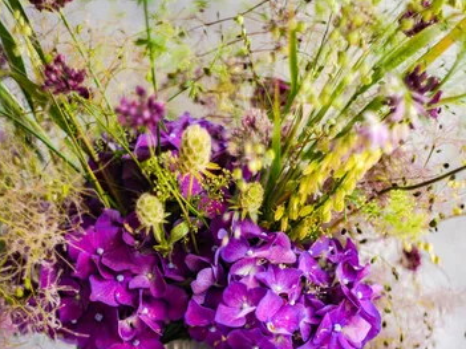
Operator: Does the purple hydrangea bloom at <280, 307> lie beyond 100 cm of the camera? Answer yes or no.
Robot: No.
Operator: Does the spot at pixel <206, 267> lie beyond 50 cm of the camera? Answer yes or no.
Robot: Yes.
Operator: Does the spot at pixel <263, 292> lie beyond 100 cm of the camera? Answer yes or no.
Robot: No.
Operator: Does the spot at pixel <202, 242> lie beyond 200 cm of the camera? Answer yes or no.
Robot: No.
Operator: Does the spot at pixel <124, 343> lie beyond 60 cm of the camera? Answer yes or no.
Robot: Yes.
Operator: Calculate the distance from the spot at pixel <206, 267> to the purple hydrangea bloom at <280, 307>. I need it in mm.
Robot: Estimated: 49 mm.
